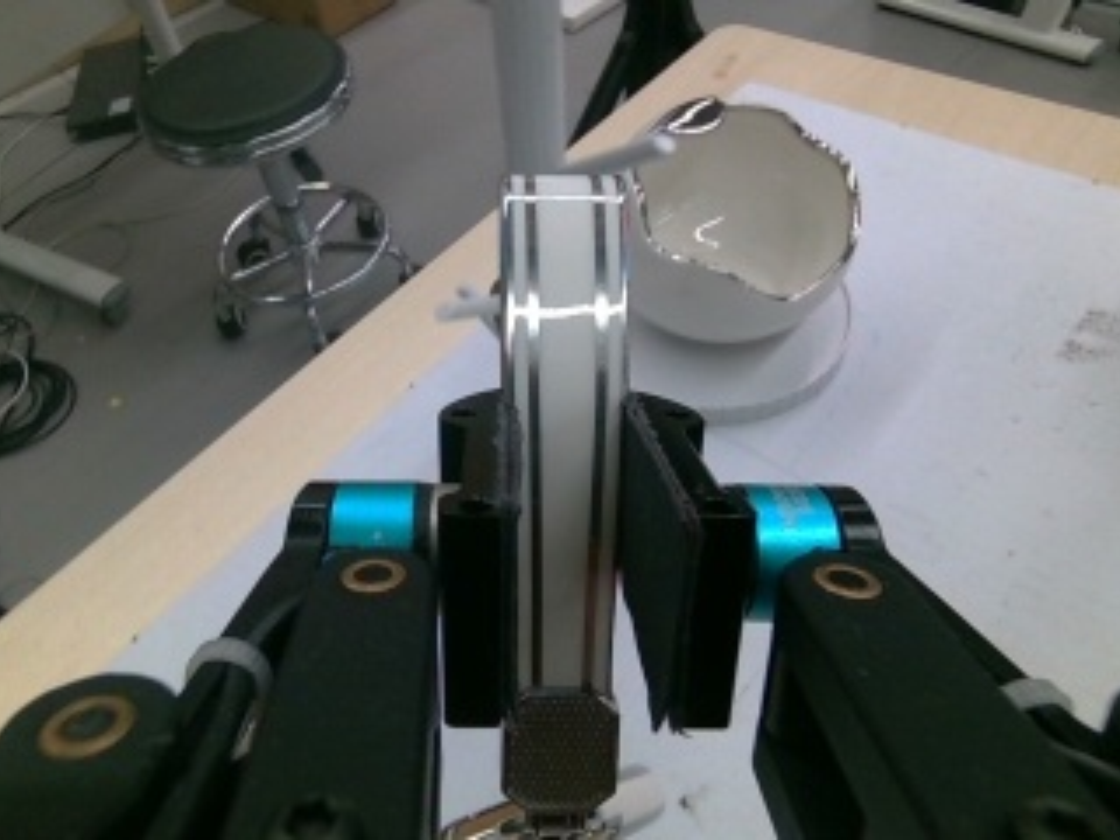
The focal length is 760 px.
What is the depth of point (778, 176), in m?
0.425
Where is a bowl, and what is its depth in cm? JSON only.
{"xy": [750, 197], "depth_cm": 43.7}
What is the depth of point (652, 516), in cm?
8.6
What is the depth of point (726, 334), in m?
0.397
